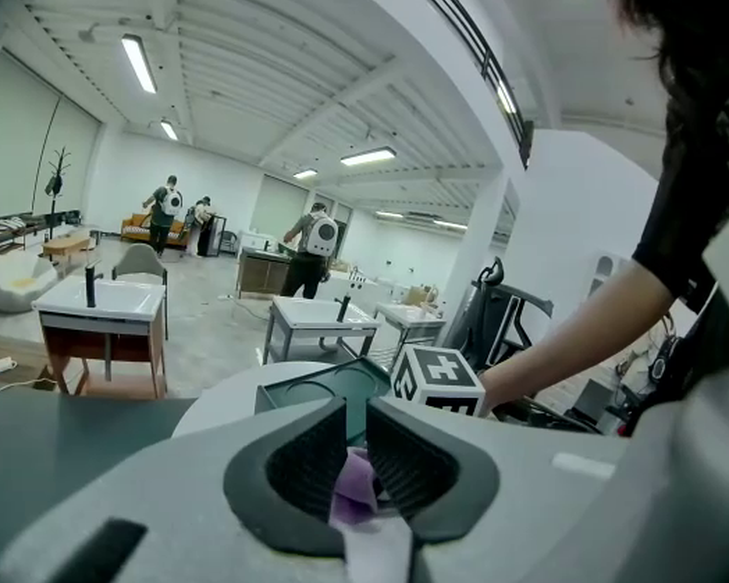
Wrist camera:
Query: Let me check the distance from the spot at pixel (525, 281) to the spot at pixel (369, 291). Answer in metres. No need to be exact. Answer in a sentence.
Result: Measured point to point, the spot at pixel (525, 281) and the spot at pixel (369, 291) are 2.99 metres apart.
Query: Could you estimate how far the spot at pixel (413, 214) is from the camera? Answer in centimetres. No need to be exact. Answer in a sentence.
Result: The camera is separated from the spot at pixel (413, 214) by 461 centimetres.
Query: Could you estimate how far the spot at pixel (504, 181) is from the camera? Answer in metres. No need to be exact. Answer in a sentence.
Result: The spot at pixel (504, 181) is at a depth of 2.01 metres.
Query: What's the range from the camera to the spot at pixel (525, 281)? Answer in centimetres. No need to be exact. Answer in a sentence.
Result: The camera sees the spot at pixel (525, 281) at a depth of 241 centimetres.
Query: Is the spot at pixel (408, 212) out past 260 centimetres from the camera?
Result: Yep.
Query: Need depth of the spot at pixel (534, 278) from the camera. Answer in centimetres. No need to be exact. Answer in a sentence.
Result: Along the camera's viewing axis, the spot at pixel (534, 278) is 232 centimetres out.
